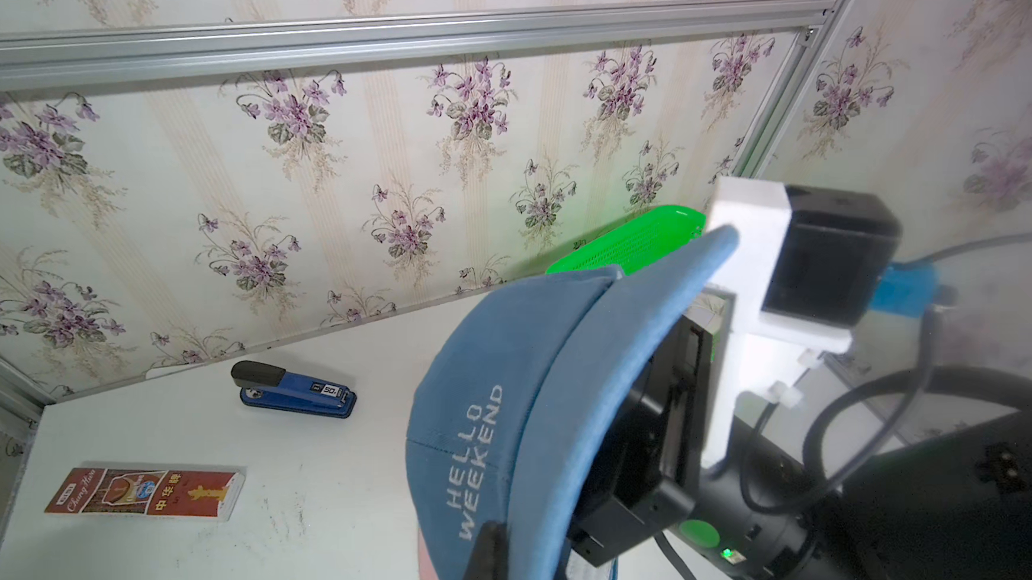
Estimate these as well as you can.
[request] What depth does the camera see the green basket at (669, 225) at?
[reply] About 75.5 cm
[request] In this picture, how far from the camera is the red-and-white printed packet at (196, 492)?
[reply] About 46.7 cm
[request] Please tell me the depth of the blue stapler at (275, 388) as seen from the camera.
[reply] About 52.3 cm
